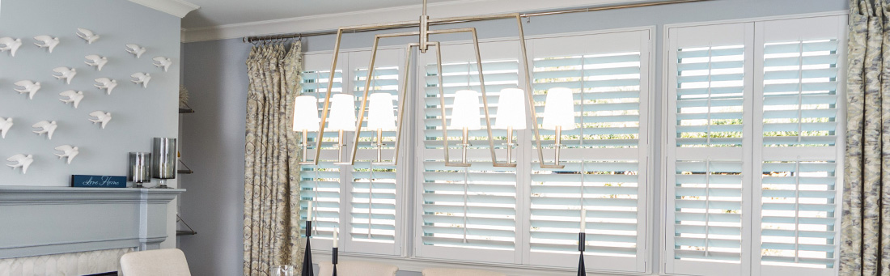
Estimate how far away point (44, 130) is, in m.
3.457
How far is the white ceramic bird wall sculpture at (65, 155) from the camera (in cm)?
355.9
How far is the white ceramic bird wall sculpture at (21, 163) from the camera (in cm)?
334.0
